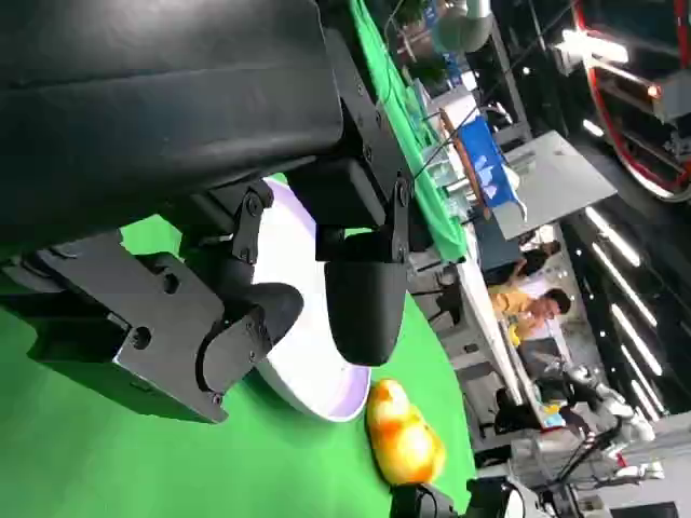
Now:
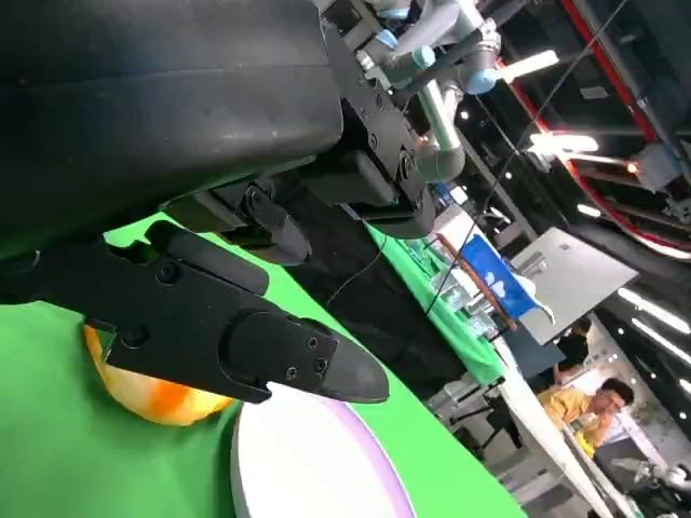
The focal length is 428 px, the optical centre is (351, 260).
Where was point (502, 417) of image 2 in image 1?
[450, 300]
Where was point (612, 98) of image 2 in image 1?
[667, 5]
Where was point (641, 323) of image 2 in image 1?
[599, 248]
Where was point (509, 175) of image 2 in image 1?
[526, 70]
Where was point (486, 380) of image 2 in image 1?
[448, 257]
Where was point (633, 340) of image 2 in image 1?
[586, 262]
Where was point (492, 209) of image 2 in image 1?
[498, 104]
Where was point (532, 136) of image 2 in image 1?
[565, 31]
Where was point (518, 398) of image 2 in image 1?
[471, 281]
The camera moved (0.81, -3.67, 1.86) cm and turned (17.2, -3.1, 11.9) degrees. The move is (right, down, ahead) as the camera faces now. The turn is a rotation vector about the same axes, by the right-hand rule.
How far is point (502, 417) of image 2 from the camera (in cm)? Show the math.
Match in image 1: (450, 300)
Lens distortion: small
With the camera's turn undone = (450, 300) rotated by (-17.2, 3.1, -11.9) degrees = (503, 412)
Parallax in y = 412 - 417 = -5 px, too small to triangulate
Estimated depth ≈ 277.2 cm
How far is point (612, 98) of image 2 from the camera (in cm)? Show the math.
Match in image 1: (667, 5)
Lens distortion: small
With the camera's turn undone = (667, 5) rotated by (-17.2, 3.1, -11.9) degrees = (615, 97)
Parallax in x = 615 - 612 = 3 px, too small to triangulate
Estimated depth ≈ 451.2 cm
